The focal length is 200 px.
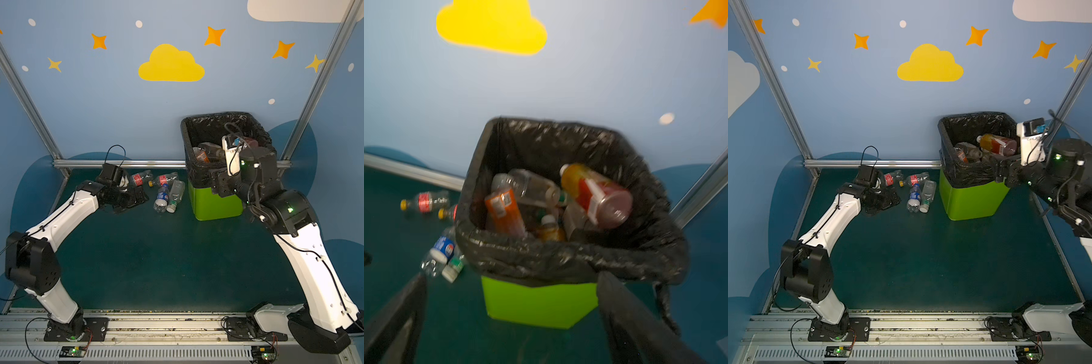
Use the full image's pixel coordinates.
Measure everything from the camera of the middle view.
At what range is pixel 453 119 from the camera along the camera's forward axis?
0.558 metres

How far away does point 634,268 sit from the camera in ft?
0.857

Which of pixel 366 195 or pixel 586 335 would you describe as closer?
pixel 586 335

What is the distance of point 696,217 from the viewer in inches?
25.02

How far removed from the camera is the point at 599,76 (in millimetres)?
454

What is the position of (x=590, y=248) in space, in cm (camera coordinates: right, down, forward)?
(4.8, 7.2, 25.9)

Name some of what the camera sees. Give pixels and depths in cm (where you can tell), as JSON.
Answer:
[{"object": "orange-labelled bottle", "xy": [503, 211], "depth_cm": 35.5}, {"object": "crinkly black bag", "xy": [562, 255], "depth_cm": 24.8}, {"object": "large orange-and-red bottle", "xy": [597, 195], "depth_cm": 36.9}, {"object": "clear unlabelled bottle", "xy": [530, 187]}, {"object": "tall lime-green plastic bin", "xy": [540, 302], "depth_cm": 42.2}]

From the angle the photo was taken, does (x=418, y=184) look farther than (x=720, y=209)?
Yes

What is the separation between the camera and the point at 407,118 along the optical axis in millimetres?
570

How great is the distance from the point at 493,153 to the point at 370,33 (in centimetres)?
44.3

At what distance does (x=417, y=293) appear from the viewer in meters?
0.081

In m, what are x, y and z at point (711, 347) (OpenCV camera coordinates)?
(0.346, 0.333, 0.543)

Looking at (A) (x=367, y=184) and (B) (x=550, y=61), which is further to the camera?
(A) (x=367, y=184)

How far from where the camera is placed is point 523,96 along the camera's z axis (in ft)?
1.629

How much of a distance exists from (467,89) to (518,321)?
567 millimetres

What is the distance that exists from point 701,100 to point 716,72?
50mm

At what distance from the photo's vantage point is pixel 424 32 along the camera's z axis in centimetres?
41.4

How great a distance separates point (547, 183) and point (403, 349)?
39.3 centimetres
